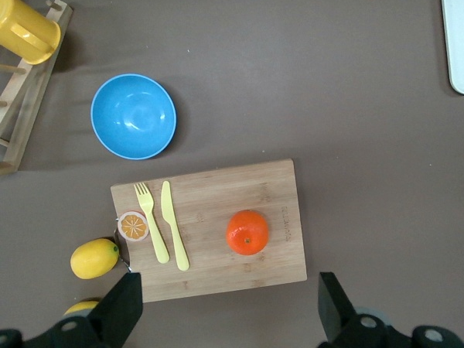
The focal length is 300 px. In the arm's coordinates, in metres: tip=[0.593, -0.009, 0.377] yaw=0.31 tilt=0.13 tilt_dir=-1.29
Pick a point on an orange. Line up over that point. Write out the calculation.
Orange: pixel (246, 235)
Where the gripper would land: (244, 154)
Gap right in the image: about 0.001 m
Gap up in the image: about -0.122 m
Image right, in the arm's axes = (cos(yaw), sin(yaw)) = (cos(0.31), sin(0.31)) = (0.952, 0.305)
Image up, in the arm's axes = (-sin(yaw), cos(yaw)) = (-0.305, 0.952)
Move = gap right * image right + gap up * image up = 0.001 * (0.952, 0.305) + (-0.122) * (-0.305, 0.952) = (0.038, -0.116) m
Goal = tip + move = (0.593, -0.009) + (0.038, -0.116) = (0.631, -0.125) m
Distance to move = sqrt(0.038^2 + (-0.116)^2) = 0.122 m
Lined up to begin with (within 0.02 m)? 0.122 >= 0.02, so no
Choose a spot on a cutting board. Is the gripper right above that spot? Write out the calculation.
Cutting board: pixel (206, 197)
Where the gripper would land: (244, 154)
Gap right in the image: about -0.069 m
Gap up in the image: about -0.074 m
Image right, in the arm's axes = (cos(yaw), sin(yaw)) = (cos(0.31), sin(0.31)) = (0.952, 0.305)
Image up, in the arm's axes = (-sin(yaw), cos(yaw)) = (-0.305, 0.952)
Move = gap right * image right + gap up * image up = -0.069 * (0.952, 0.305) + (-0.074) * (-0.305, 0.952) = (-0.043, -0.091) m
Goal = tip + move = (0.593, -0.009) + (-0.043, -0.091) = (0.550, -0.100) m
Distance to move = sqrt((-0.043)^2 + (-0.091)^2) = 0.101 m
Lined up (within 0.02 m)? 0.101 >= 0.02, so no
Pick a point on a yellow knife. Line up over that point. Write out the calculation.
Yellow knife: pixel (167, 206)
Where the gripper would land: (244, 154)
Gap right in the image: about -0.140 m
Gap up in the image: about -0.089 m
Image right, in the arm's axes = (cos(yaw), sin(yaw)) = (cos(0.31), sin(0.31)) = (0.952, 0.305)
Image up, in the arm's axes = (-sin(yaw), cos(yaw)) = (-0.305, 0.952)
Move = gap right * image right + gap up * image up = -0.140 * (0.952, 0.305) + (-0.089) * (-0.305, 0.952) = (-0.106, -0.127) m
Goal = tip + move = (0.593, -0.009) + (-0.106, -0.127) = (0.487, -0.136) m
Distance to move = sqrt((-0.106)^2 + (-0.127)^2) = 0.165 m
Lined up to begin with (within 0.02 m)? 0.165 >= 0.02, so no
